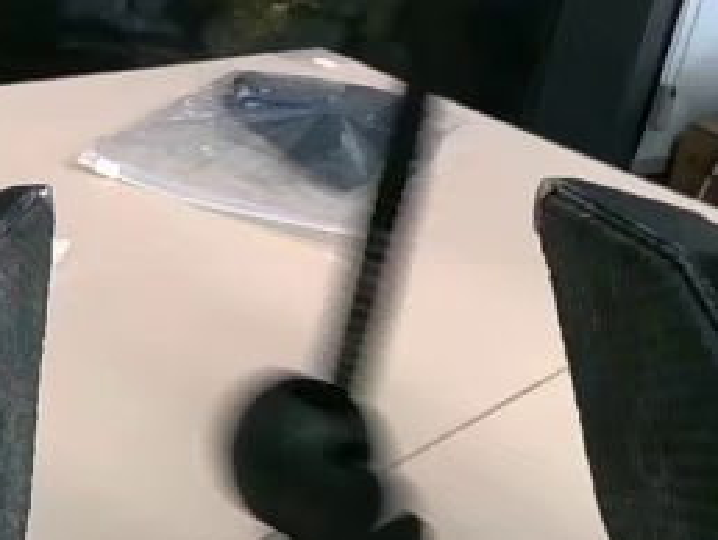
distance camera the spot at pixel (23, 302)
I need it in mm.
From the viewpoint of this photo, the spot at pixel (23, 302) is 87 mm away.
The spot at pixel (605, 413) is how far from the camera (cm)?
In camera coordinates, the spot at pixel (605, 413) has a depth of 9.4 cm.
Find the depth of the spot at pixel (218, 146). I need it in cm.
From where the picture was taken, the spot at pixel (218, 146) is about 61.7 cm away.
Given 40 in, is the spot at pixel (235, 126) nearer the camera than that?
yep
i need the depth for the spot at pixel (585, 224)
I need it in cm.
The spot at pixel (585, 224) is at a depth of 9.7 cm.
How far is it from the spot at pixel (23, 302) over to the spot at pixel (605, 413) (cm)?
The actual distance between the spot at pixel (23, 302) and the spot at pixel (605, 413) is close to 4.7 cm.
